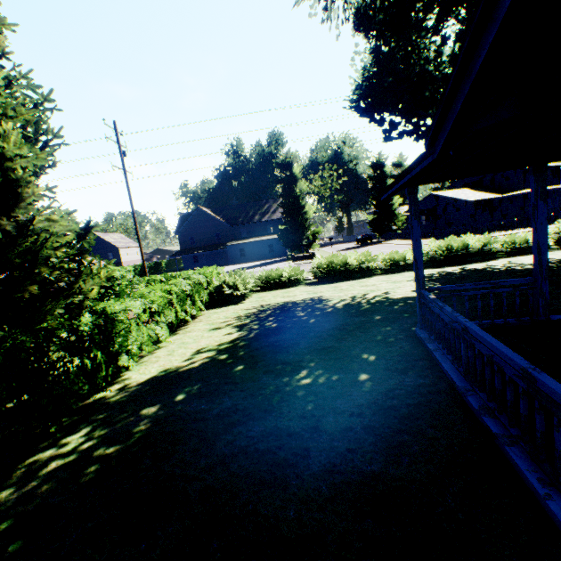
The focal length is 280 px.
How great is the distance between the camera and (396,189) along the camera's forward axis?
5502 millimetres

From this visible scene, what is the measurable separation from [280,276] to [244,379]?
11769 mm

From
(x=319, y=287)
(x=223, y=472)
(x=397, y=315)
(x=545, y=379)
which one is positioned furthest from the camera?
(x=319, y=287)

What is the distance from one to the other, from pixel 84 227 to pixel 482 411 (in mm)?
9028

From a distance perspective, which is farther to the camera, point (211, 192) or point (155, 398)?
point (211, 192)

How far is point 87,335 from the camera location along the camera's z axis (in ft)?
19.5

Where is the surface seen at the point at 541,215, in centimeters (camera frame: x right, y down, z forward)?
(561, -141, 614)

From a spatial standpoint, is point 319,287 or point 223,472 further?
point 319,287

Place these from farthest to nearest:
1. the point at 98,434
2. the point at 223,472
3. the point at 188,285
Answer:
1. the point at 188,285
2. the point at 98,434
3. the point at 223,472

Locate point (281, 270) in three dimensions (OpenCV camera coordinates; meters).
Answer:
(0.06, -0.64, 17.45)

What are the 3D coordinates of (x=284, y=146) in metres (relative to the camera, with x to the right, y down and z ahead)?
(0.82, -29.96, 63.43)

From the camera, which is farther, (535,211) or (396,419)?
(535,211)

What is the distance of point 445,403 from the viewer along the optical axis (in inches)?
173

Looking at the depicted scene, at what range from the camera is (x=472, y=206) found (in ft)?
132

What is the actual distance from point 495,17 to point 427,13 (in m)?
12.2

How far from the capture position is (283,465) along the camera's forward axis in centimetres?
367

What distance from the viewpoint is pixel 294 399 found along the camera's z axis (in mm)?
5129

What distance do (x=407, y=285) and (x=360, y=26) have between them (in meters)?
13.3

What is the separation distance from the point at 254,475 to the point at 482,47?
184 inches

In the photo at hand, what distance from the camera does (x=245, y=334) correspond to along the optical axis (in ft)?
30.5

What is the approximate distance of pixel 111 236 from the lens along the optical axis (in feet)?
242

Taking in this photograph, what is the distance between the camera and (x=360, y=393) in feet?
16.5

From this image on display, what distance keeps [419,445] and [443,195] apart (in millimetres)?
46497
